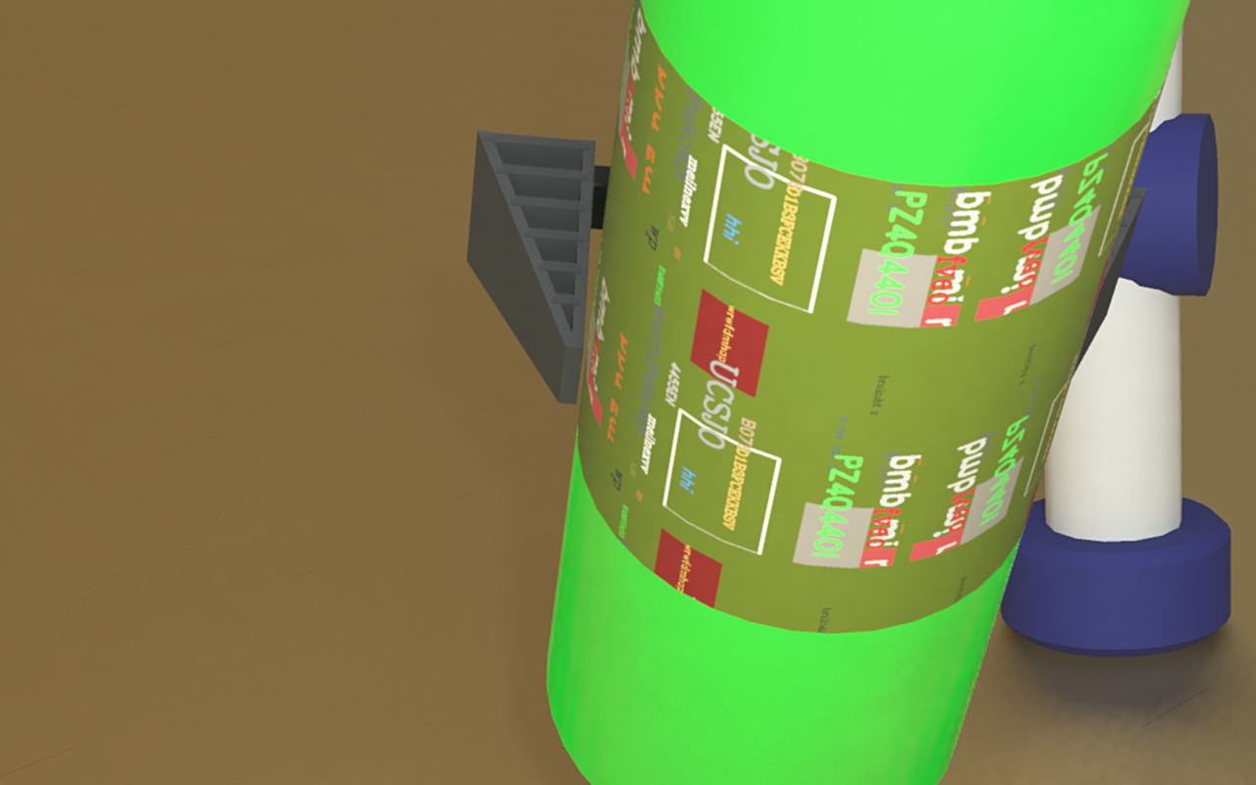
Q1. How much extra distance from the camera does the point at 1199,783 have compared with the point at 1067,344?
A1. Looks like 0.344 m.

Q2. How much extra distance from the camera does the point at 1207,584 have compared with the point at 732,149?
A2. Looks like 0.488 m.

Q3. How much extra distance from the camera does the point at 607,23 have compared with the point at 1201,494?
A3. Looks like 1.252 m.

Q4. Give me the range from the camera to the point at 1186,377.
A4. Depth: 1.273 m.

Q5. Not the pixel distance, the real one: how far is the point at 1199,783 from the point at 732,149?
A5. I get 0.441 m.

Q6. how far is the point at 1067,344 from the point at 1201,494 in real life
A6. That's roughly 0.620 m.

